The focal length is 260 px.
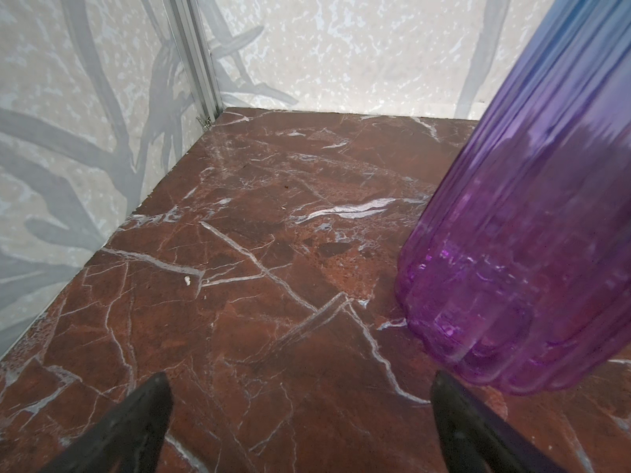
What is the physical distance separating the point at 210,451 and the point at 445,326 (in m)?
0.139

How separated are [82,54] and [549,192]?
38.4cm

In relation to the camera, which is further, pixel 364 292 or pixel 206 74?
pixel 206 74

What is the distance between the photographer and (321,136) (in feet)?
1.129

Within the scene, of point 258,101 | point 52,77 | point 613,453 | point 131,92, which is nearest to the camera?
point 613,453

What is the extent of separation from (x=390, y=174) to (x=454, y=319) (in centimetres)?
18.5

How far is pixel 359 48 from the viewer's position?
14.32 inches

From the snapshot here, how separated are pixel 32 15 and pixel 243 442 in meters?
0.353

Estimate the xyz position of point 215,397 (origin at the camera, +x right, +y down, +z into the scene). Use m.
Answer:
(-0.060, 0.090, 0.156)

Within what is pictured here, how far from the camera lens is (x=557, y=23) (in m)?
0.079

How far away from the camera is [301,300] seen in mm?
196

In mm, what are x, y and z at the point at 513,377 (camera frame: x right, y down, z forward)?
(102, 68, 144)

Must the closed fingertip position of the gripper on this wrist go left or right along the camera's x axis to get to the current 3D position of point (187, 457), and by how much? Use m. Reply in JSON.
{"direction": "left", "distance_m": 0.062}

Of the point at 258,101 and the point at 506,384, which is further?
the point at 258,101

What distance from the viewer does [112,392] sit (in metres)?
0.157

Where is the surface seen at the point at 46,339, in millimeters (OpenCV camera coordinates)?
(-192, 69, 178)

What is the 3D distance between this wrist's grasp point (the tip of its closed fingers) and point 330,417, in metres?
0.072

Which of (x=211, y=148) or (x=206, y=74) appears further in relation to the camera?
(x=206, y=74)

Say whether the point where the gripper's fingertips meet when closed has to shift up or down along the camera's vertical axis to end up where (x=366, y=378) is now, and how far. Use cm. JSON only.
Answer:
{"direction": "down", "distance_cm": 2.9}

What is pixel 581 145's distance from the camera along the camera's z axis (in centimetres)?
7.9

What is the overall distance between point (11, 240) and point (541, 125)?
362mm

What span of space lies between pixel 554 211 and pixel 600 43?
0.139 feet

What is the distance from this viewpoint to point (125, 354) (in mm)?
172

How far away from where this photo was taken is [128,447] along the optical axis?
0.071 meters

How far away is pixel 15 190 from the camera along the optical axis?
215 millimetres

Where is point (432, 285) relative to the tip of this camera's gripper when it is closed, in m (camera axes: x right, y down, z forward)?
(0.064, -0.028, 0.043)

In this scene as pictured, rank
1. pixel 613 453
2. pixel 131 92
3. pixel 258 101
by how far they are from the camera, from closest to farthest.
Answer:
1. pixel 613 453
2. pixel 131 92
3. pixel 258 101
